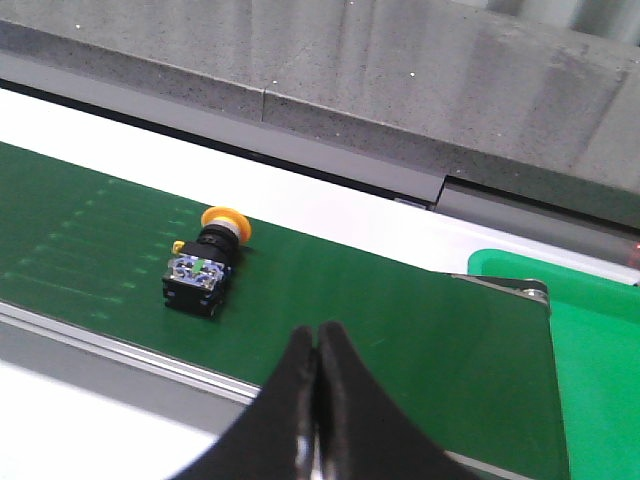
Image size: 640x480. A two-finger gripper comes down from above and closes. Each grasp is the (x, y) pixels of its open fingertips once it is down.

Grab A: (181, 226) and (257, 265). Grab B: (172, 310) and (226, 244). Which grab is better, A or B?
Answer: A

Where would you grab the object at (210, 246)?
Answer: [[173, 253], [247, 272]]

